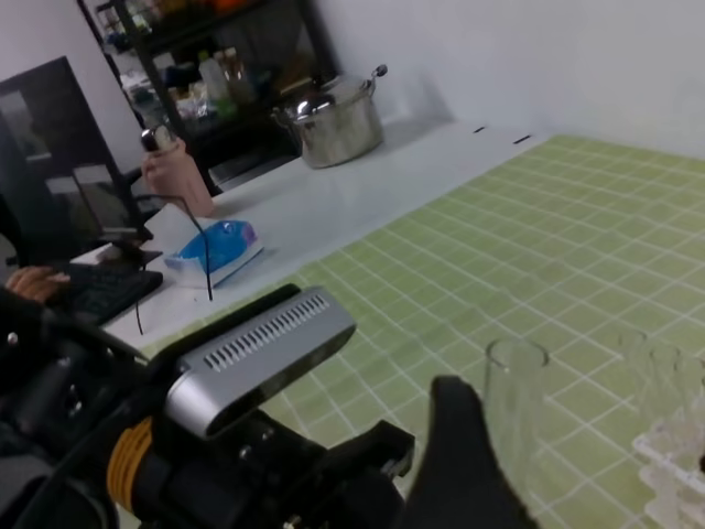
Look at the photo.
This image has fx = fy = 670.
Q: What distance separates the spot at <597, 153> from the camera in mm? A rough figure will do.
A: 1026
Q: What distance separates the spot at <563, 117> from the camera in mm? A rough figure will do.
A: 1134
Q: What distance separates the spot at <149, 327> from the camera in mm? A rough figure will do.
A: 1053
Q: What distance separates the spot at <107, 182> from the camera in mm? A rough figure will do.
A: 1191
